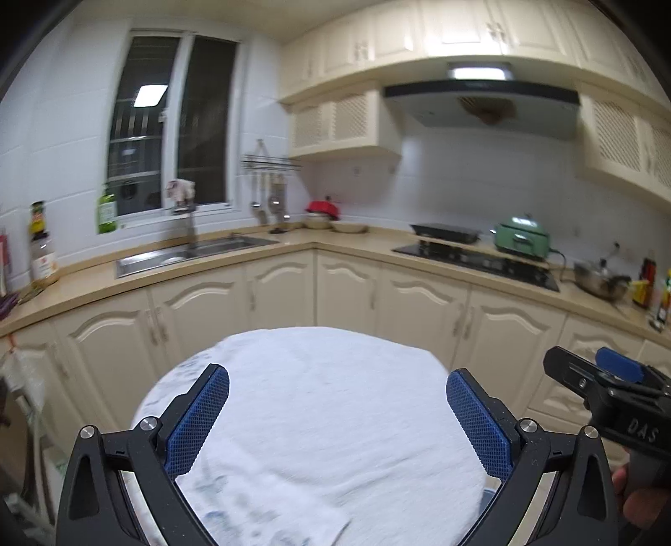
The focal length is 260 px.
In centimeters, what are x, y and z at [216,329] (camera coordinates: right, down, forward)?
(-55.6, 16.2, 115.2)

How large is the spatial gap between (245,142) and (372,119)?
2.850 feet

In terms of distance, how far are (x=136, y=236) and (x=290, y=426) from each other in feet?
4.695

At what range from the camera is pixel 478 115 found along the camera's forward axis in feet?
3.211

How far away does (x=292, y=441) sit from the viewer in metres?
0.299

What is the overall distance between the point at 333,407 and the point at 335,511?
0.167m

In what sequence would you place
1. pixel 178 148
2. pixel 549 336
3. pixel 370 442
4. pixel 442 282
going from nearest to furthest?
1. pixel 370 442
2. pixel 549 336
3. pixel 442 282
4. pixel 178 148

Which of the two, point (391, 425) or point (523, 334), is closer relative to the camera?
point (391, 425)

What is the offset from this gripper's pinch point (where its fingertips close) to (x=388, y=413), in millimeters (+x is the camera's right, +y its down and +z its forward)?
(76, 135, 219)

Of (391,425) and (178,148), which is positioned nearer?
(391,425)

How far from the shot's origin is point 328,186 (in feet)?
6.332

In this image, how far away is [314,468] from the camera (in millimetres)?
263

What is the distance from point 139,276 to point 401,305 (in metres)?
1.123

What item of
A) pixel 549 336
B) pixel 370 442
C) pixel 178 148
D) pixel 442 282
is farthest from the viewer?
pixel 178 148

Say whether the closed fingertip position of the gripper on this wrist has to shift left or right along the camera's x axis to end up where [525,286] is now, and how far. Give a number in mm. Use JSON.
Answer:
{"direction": "right", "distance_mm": 678}

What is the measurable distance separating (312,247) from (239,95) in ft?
4.101

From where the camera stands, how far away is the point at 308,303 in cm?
153.2

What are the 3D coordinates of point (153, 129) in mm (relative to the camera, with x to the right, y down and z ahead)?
(-1109, -998, 1100)

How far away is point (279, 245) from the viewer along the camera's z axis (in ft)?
4.174

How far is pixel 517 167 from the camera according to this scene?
1.035 m

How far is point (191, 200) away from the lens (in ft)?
4.107

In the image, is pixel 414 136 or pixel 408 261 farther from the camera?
pixel 414 136

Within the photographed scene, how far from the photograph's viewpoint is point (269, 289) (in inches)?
51.93

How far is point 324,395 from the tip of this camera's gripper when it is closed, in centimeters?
28.3

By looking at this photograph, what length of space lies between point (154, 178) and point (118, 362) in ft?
3.510

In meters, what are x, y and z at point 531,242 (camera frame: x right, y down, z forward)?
(0.756, -0.201, 0.814)

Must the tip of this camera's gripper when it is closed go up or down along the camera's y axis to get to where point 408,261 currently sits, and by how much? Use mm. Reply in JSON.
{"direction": "up", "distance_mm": 172}
